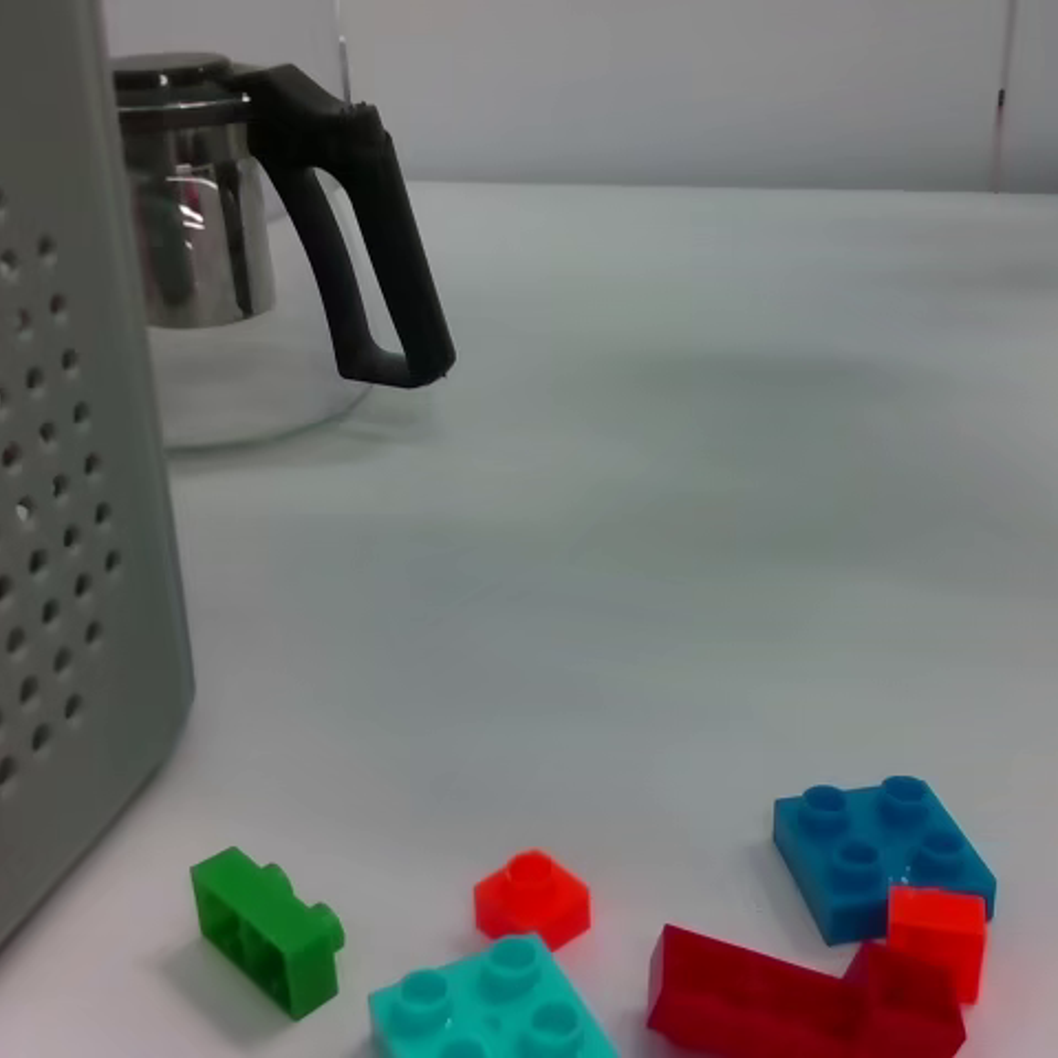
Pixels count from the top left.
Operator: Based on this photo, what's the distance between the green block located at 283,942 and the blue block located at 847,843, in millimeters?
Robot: Approximately 103 mm.
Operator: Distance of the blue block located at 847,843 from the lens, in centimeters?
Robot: The depth is 25.0 cm.
